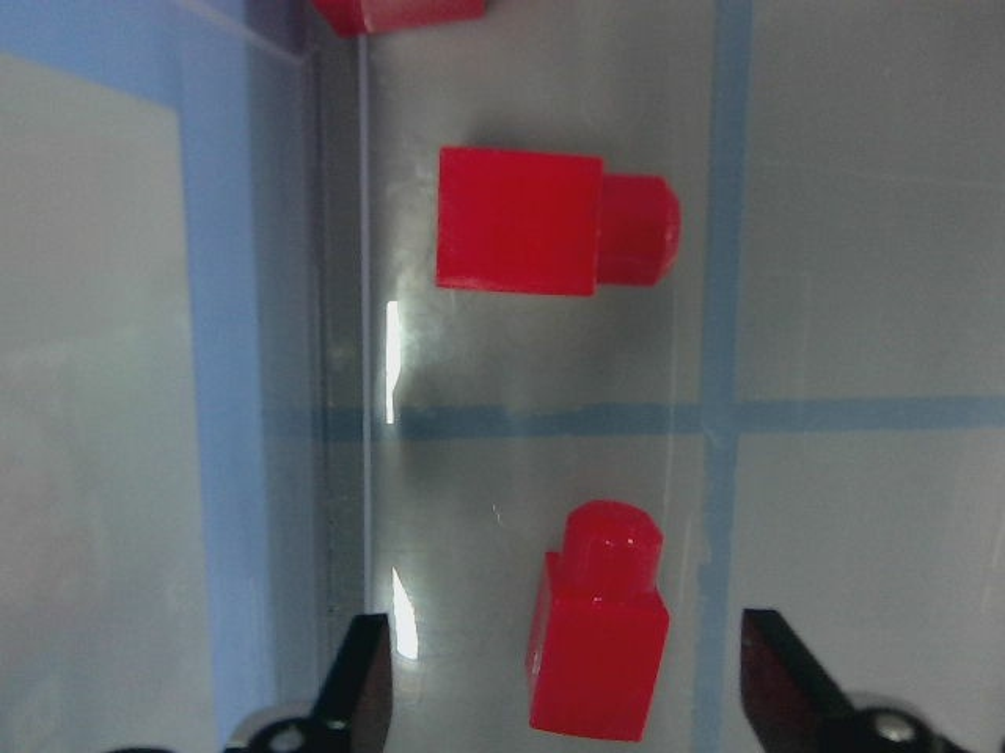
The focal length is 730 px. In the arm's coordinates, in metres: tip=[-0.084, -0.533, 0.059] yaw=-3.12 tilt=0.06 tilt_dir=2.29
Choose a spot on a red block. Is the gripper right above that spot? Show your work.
Red block: at (597, 643)
Going straight down, the gripper lands at: (540, 533)
Gap right in the picture ≈ 0.013 m
Gap up in the picture ≈ -0.020 m
Picture right, in the arm's axes = (cos(yaw), sin(yaw)) = (cos(-3.12), sin(-3.12)) = (-1.000, -0.022)
Picture up, in the arm's axes = (-sin(yaw), cos(yaw)) = (0.022, -1.000)
Move = gap right * picture right + gap up * picture up = 0.013 * (-1.000, -0.022) + (-0.020) * (0.022, -1.000) = (-0.013, 0.020) m
Goal = tip + move = (-0.084, -0.533) + (-0.013, 0.020) = (-0.097, -0.513) m
Distance to move = sqrt((-0.013)^2 + 0.020^2) = 0.024 m
Lined up (within 0.02 m)? 0.024 >= 0.02, so no
